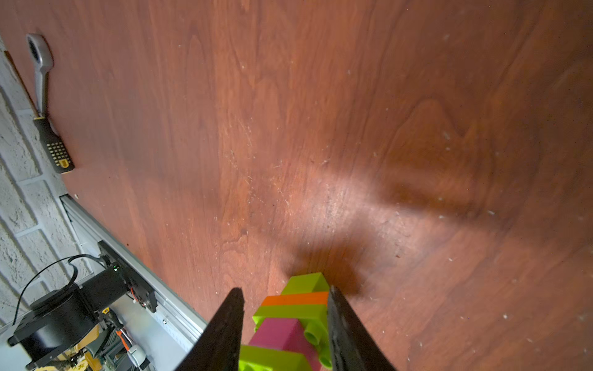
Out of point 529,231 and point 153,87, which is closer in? point 529,231
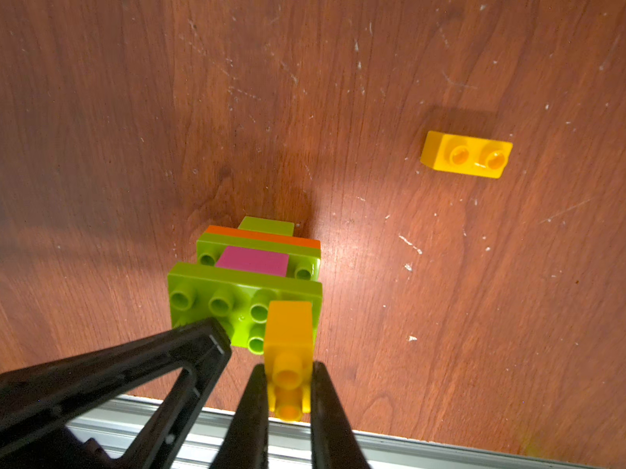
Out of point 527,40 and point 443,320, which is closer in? point 527,40
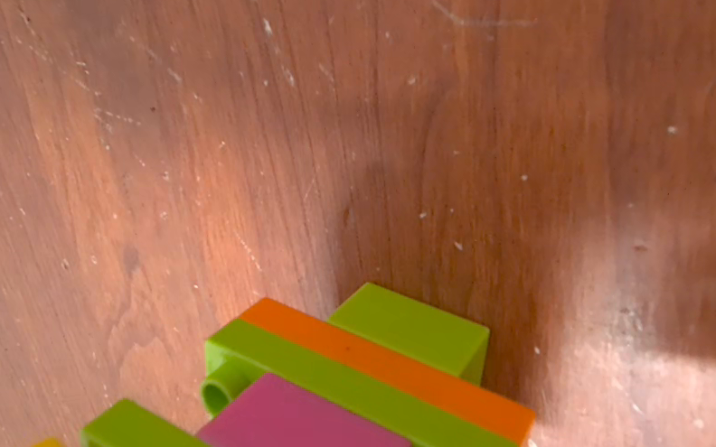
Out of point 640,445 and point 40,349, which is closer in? point 640,445
